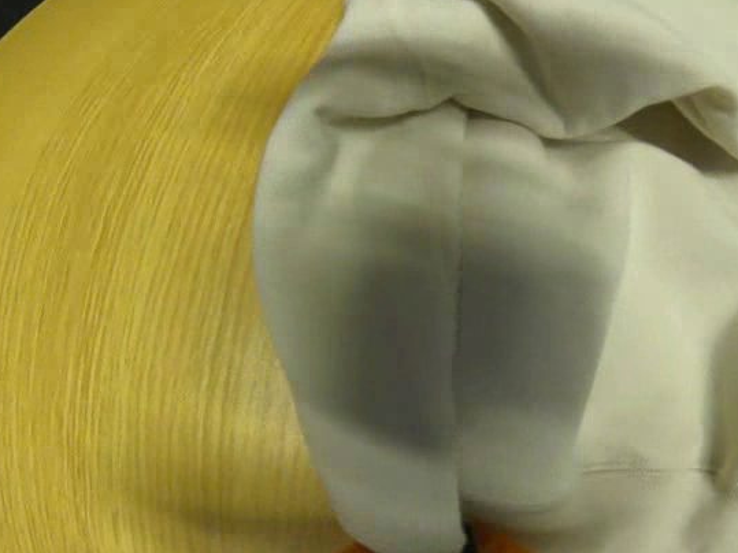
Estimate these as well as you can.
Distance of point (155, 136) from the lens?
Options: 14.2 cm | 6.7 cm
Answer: 14.2 cm
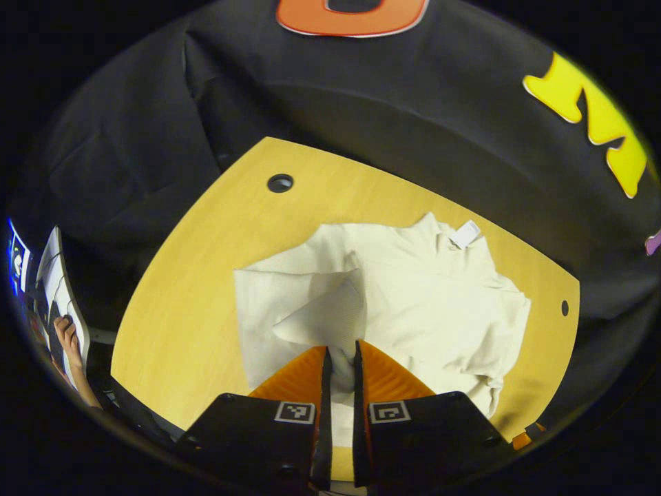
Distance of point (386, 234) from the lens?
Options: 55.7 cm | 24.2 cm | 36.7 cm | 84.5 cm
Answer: 36.7 cm
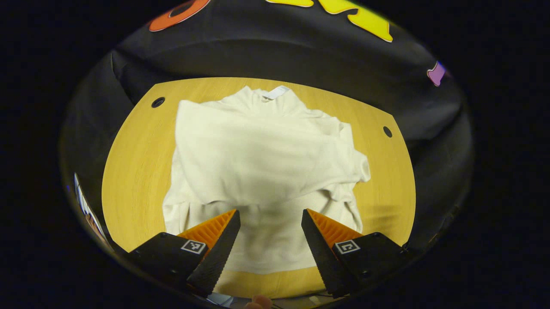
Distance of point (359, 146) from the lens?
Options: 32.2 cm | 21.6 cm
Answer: 32.2 cm
